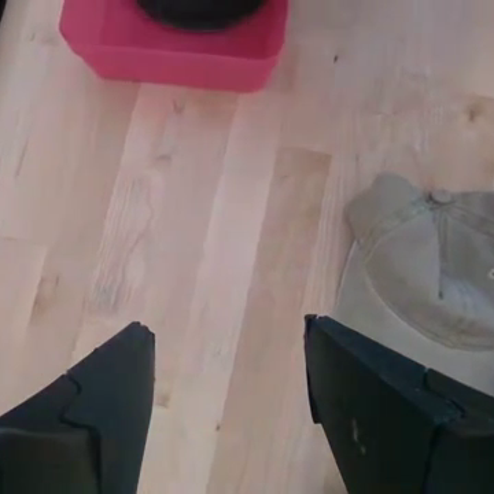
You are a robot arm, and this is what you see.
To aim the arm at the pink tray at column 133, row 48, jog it 0.053 m left and 0.088 m up.
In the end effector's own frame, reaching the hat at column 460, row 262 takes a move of 0.206 m right, 0.071 m down and 0.228 m forward.
